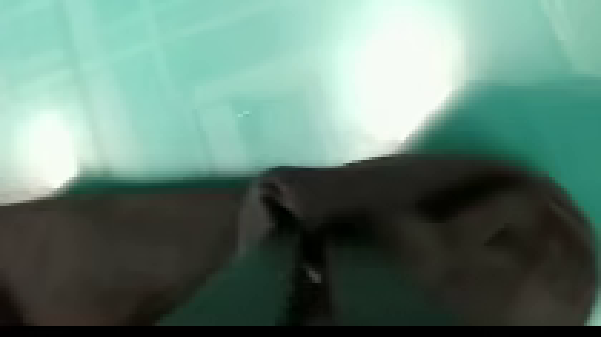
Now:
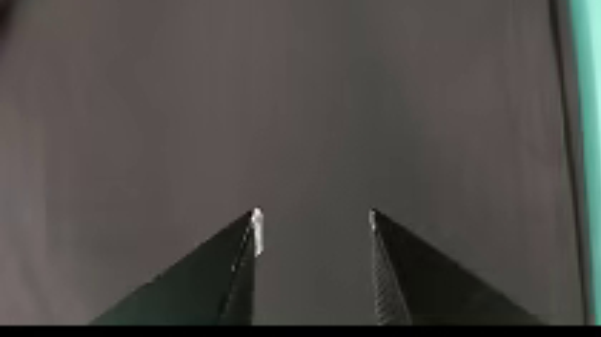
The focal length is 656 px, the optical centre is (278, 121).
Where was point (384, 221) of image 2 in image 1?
on the gripper
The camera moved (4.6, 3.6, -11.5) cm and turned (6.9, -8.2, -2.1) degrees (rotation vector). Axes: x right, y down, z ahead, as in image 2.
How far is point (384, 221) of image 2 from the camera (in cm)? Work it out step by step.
Match in image 1: it moves with the camera, so can't triangulate
Depth ≈ 15.8 cm
